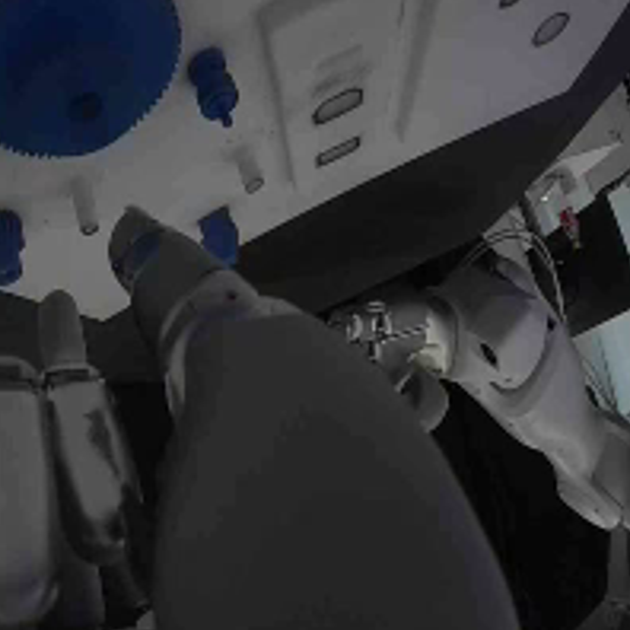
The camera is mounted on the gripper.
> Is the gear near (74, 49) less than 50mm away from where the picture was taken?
Nope.
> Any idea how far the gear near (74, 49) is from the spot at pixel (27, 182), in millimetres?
70
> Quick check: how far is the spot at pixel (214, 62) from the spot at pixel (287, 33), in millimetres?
26
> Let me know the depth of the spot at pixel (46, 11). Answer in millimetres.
76
